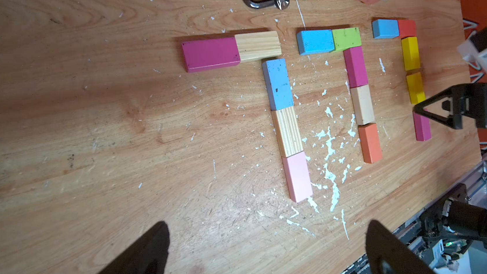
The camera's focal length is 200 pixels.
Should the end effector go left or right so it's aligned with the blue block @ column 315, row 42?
right
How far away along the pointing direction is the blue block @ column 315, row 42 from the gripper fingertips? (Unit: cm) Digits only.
23.9
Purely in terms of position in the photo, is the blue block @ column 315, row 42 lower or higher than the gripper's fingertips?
higher
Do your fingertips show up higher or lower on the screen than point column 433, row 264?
higher
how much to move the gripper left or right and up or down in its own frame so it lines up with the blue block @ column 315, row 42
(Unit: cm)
right 7.1, then up 5.4
